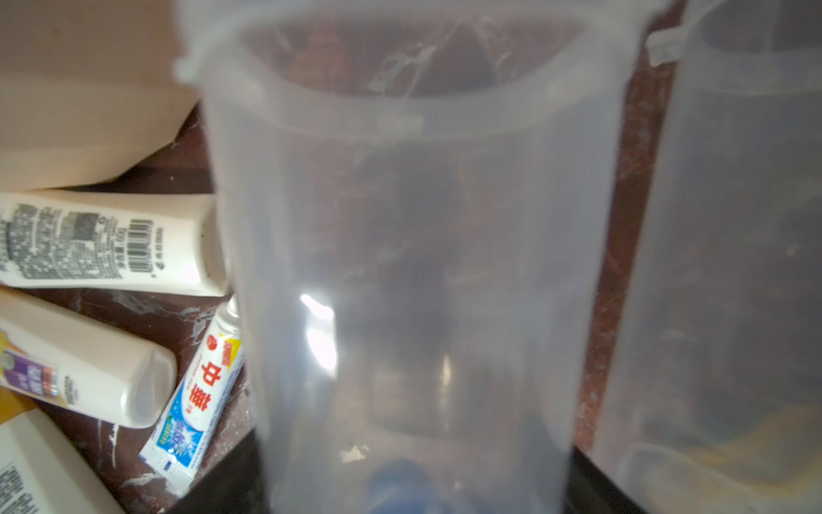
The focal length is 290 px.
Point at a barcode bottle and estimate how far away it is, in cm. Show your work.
Position in the image: (107, 243)
Opposite edges: (112, 288), (114, 193)
Size in pixels = sqrt((114 - 112)^2 + (288 - 193)^2) = 95 px
Physical size ≈ 3.6 cm
Distance = focal length * physical size / size in pixels = 290 * 3.6 / 95 = 11.0 cm
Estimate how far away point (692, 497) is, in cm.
12.0
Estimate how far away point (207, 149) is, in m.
0.129
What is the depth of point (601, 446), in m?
0.123
